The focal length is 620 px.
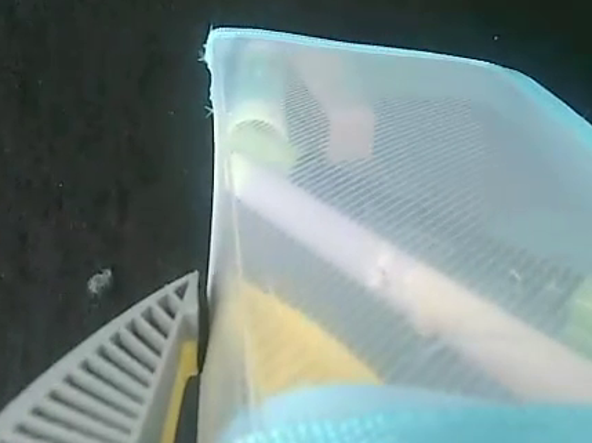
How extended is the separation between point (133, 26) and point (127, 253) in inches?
4.42

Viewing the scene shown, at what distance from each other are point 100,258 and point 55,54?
0.10 meters

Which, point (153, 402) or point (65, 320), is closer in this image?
point (153, 402)

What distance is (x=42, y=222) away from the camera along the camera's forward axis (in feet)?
1.02

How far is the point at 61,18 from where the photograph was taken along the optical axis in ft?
1.00

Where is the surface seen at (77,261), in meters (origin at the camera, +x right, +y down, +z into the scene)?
(-0.110, 0.020, 0.314)

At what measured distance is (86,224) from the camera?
0.31 m

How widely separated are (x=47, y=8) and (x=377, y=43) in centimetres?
16.2

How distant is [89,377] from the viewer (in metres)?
0.10

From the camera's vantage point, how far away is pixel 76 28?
0.30m

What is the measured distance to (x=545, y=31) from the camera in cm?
29.7

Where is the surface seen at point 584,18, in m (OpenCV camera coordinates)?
(0.137, -0.096, 0.297)

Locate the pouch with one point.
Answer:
(438, 235)

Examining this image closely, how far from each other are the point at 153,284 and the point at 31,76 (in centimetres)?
12.0

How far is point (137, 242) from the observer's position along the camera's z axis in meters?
0.31

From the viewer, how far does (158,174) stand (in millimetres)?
310
